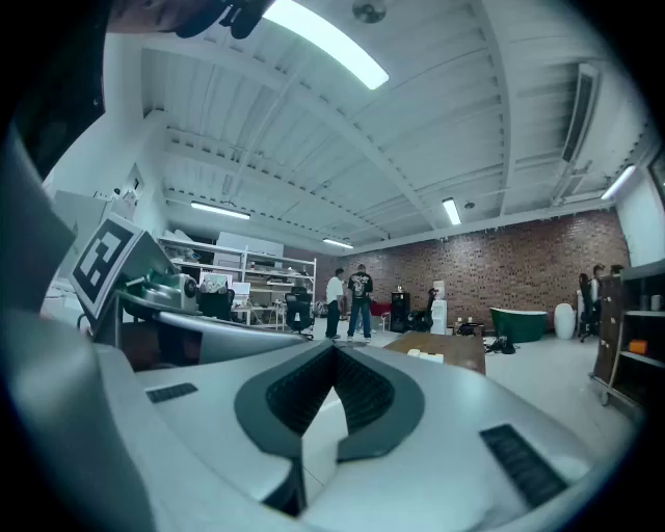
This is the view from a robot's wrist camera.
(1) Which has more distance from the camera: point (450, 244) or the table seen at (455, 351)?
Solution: Point (450, 244), by depth.
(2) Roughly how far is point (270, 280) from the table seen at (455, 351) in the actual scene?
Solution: roughly 3.73 m
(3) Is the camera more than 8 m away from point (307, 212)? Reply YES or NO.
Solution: NO
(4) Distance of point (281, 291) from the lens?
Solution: Point (281, 291) sits about 3.78 m away.
